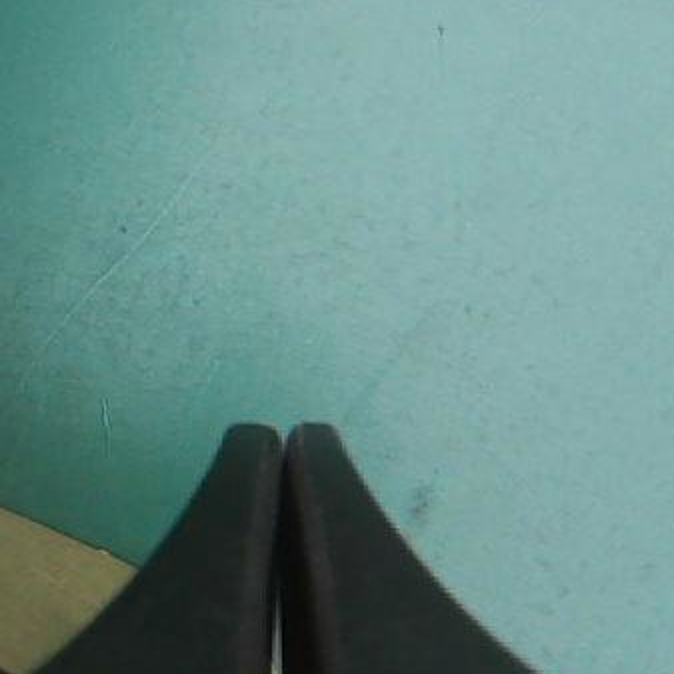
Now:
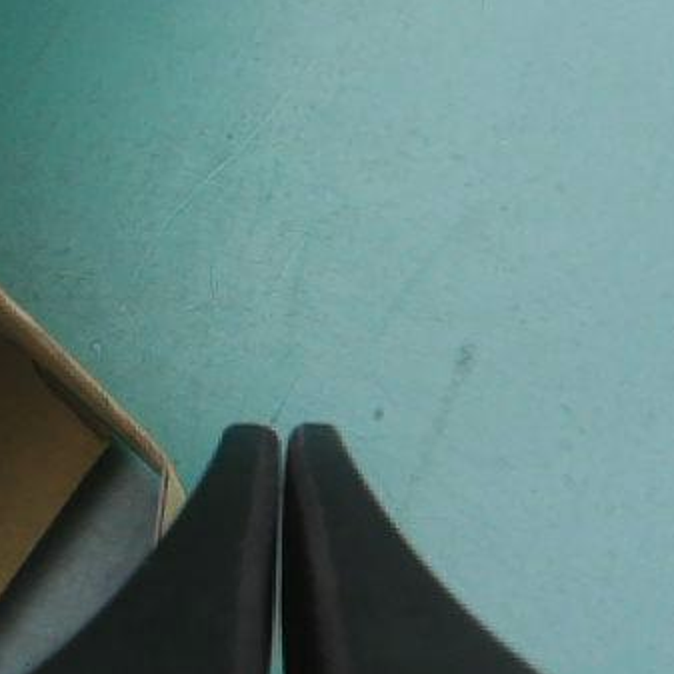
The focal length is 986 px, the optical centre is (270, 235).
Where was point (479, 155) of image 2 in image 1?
[436, 242]
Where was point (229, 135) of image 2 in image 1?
[122, 227]
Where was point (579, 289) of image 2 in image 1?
[561, 411]
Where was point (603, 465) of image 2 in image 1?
[590, 634]
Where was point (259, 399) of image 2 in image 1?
hidden
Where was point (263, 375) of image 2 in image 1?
hidden
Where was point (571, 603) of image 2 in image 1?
out of view
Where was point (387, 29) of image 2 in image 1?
[320, 80]
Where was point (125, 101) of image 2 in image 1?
out of view
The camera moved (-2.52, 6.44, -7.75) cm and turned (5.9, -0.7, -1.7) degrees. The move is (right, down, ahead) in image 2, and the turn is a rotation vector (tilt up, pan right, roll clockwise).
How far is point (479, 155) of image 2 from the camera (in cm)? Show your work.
In image 1: (436, 242)
Lens distortion: small
Corrected for the turn = (436, 242) rotated by (-5.9, 0.7, 1.7) degrees = (448, 349)
Disparity in y = 349 - 155 = 194 px
Pixels from centre = 349 - 235 = 114 px
Depth = (focal length * move down - pixels from centre * move ahead) / disparity = (986 * 6.44 - 114 * (-7.75)) / 194 = (6349.84 - (-883.5)) / 194 = 7233.34 / 194 = 37.3 cm
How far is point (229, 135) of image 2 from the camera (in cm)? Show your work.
In image 1: (122, 227)
Lens distortion: small
Corrected for the turn = (122, 227) rotated by (-5.9, 0.7, 1.7) degrees = (132, 324)
Disparity in y = 324 - 135 = 189 px
Pixels from centre = 324 - 235 = 89 px
Depth = (focal length * move down - pixels from centre * move ahead) / disparity = (986 * 6.44 - 89 * (-7.75)) / 189 = (6349.84 - (-689.75)) / 189 = 7039.59 / 189 = 37.2 cm
